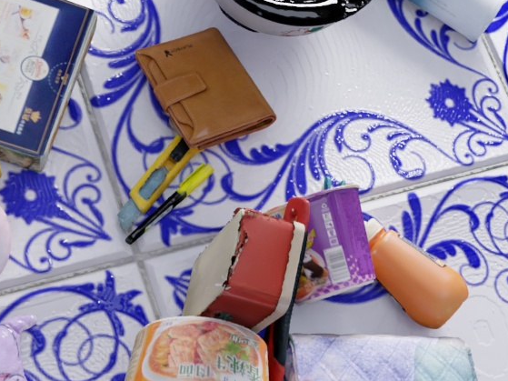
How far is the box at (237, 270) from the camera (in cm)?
75.8
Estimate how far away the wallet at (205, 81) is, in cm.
87.9
